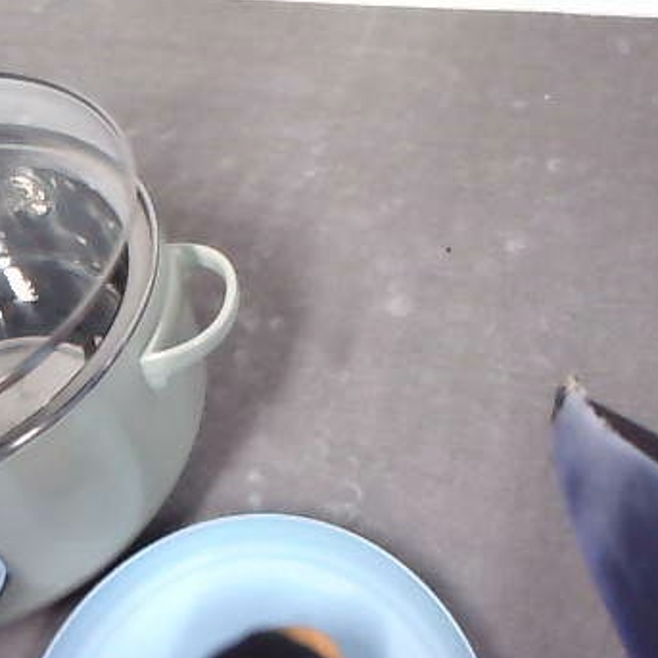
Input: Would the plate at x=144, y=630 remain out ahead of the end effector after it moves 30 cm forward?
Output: No.
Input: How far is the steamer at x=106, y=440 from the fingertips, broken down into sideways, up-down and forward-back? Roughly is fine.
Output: 6 cm left, 14 cm down and 20 cm forward.
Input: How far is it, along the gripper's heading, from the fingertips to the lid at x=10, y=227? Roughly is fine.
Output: 35 cm.
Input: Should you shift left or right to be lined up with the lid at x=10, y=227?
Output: Left.
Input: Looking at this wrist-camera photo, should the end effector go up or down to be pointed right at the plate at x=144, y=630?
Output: Down.
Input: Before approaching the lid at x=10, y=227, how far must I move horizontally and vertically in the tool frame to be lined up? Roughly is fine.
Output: 14 cm left and 10 cm down.
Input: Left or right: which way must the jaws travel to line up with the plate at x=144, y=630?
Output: Left.
